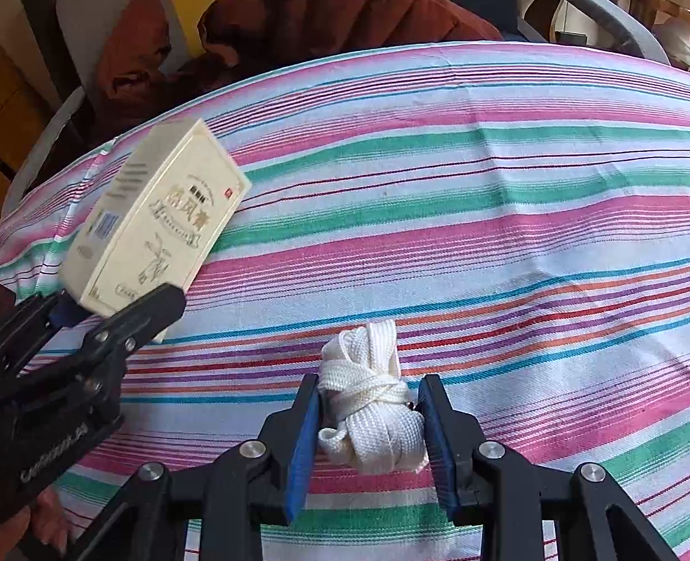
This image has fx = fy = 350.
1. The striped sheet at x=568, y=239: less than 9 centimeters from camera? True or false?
false
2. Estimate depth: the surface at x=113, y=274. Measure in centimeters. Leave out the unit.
12.2
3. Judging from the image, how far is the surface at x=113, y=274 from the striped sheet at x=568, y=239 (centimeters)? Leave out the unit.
20.1
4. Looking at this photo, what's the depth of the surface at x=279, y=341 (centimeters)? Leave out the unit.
14.3
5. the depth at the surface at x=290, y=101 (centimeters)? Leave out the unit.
22.4
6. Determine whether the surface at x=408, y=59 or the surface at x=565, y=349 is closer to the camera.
surface at x=565, y=349
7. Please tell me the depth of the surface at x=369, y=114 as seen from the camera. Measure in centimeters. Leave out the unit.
19.7
